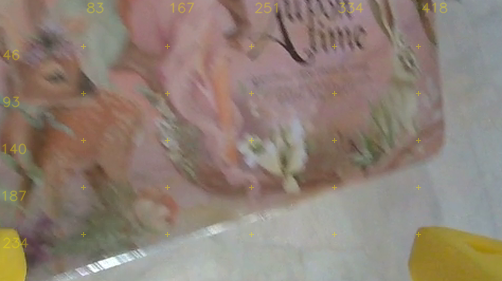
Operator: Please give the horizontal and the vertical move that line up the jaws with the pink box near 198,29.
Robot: 0.006 meters to the left, 0.023 meters up
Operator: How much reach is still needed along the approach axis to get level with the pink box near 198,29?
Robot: 0.092 meters
